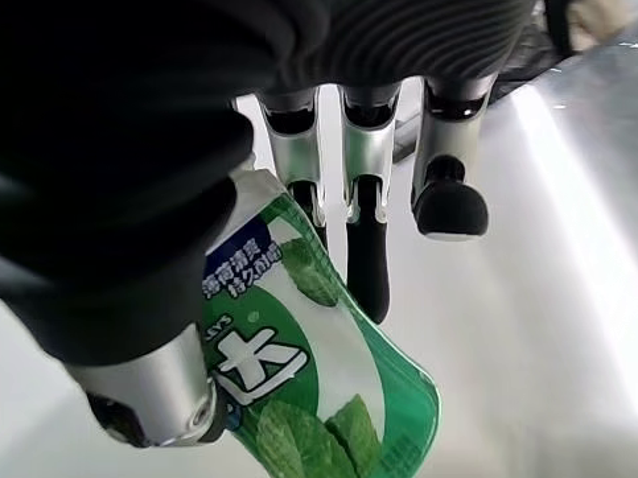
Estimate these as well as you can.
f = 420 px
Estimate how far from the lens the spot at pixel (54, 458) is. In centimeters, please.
Roughly 52.7 centimeters from the viewpoint.
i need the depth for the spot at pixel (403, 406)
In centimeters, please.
11.0 centimeters, roughly.
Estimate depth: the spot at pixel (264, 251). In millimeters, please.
106 millimeters, roughly.
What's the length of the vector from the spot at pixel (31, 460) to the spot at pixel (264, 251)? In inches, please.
My estimate is 28.9 inches.
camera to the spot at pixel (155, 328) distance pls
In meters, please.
It's roughly 0.064 meters from the lens.
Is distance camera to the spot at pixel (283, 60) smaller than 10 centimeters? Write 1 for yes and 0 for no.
1
